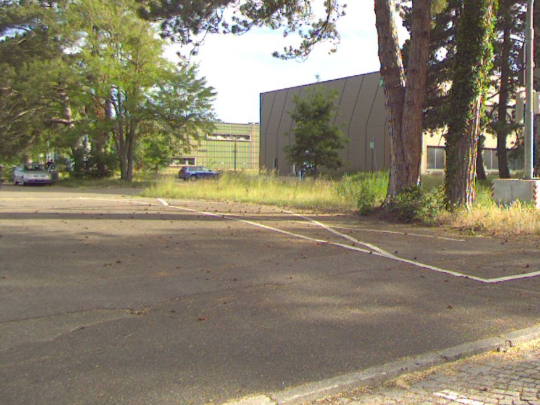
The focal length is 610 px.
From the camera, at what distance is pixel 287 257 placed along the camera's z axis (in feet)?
28.8

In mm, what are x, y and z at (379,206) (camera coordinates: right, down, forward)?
(2651, 98, 14472)

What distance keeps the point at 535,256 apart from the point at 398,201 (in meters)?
5.11

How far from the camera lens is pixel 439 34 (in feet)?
127

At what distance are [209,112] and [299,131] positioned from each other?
668 centimetres

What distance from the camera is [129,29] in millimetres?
38206

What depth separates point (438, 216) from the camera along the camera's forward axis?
1308 centimetres

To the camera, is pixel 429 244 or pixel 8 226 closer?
pixel 429 244

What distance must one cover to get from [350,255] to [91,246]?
3871 mm

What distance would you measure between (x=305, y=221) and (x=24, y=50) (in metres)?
35.7

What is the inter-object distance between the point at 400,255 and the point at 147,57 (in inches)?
1427

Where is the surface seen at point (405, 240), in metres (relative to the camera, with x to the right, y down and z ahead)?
(2.35, 0.63, 10.41)

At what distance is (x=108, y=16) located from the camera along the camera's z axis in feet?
124

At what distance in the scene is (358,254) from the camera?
896 centimetres

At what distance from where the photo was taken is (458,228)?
12024mm

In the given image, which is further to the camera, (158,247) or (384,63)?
(384,63)

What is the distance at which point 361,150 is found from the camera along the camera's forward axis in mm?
58572

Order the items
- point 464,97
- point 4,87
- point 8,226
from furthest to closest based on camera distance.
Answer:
point 4,87 → point 464,97 → point 8,226

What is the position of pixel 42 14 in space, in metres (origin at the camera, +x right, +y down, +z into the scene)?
(-16.54, -13.25, 44.83)

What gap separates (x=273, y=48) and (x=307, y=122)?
2389 centimetres

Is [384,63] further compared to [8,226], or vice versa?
[384,63]

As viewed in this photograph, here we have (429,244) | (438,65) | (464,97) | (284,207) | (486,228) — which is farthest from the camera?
(438,65)

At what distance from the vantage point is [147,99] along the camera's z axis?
130 ft
